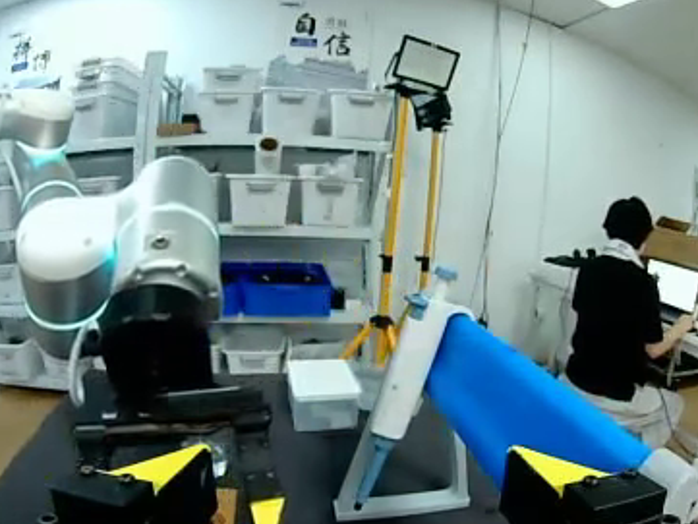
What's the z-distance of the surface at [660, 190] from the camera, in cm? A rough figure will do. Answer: The surface at [660, 190] sits about 282 centimetres away.
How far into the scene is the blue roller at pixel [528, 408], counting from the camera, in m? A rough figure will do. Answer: That's 0.19 metres.
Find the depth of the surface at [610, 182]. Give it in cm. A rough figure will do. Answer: That's 272 centimetres.
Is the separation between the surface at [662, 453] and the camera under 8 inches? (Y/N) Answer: Y
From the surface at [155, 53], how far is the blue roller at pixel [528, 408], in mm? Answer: Straight line: 2051 millimetres.
